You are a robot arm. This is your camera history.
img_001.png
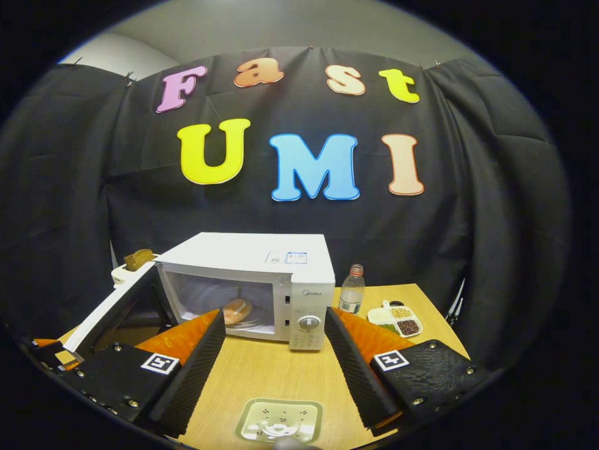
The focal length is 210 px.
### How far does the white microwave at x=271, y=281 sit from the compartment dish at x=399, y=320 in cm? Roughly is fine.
About 40 cm

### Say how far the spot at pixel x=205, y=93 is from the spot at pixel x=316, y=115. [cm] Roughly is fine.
About 52 cm

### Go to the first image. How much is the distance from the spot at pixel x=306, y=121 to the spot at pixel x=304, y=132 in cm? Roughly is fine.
About 6 cm

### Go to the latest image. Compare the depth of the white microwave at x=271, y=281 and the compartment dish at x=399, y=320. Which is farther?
The compartment dish

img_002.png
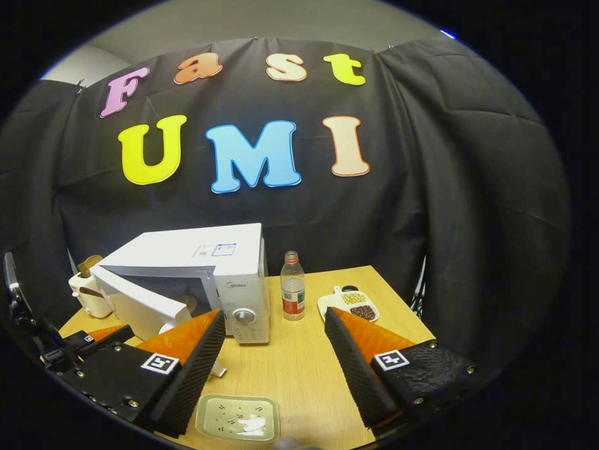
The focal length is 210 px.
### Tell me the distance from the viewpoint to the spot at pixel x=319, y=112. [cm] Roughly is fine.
About 68 cm

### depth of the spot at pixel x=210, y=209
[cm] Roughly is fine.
About 69 cm

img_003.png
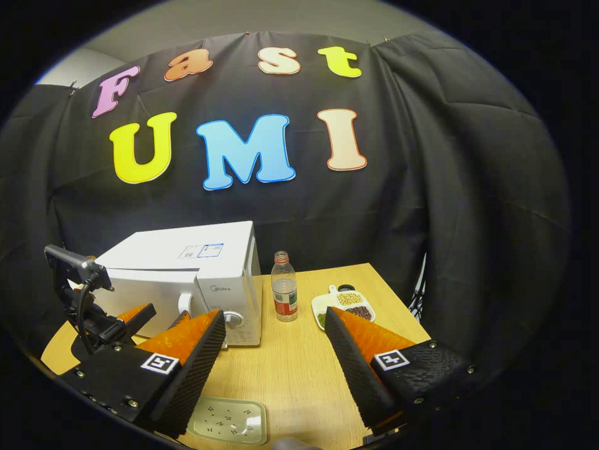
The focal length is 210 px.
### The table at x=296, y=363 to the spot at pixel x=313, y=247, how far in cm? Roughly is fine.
About 50 cm

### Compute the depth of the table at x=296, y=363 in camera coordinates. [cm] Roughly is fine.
About 32 cm

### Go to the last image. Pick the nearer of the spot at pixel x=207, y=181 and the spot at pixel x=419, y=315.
The spot at pixel x=207, y=181

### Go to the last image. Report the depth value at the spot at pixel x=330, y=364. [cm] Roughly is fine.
About 32 cm

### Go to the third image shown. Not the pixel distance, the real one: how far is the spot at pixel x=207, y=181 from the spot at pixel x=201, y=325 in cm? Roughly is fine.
About 65 cm

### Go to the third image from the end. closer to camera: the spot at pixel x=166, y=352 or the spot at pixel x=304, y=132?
The spot at pixel x=166, y=352

